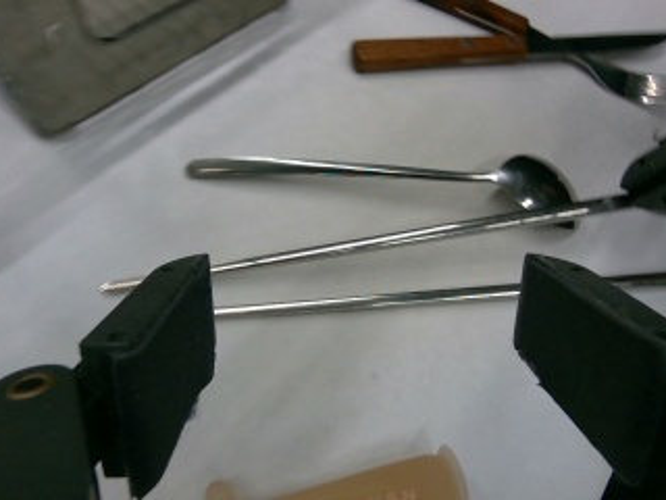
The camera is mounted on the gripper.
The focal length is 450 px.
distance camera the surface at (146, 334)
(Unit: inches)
2.7 inches or so.
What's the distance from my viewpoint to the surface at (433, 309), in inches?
Maybe 7.1 inches.
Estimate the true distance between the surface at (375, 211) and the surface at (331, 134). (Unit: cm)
They're about 4.5 centimetres apart.
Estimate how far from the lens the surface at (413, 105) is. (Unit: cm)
About 22.8 centimetres from the camera.
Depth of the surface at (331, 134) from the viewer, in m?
Roughly 0.213 metres from the viewpoint.
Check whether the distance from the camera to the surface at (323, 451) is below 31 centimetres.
Yes
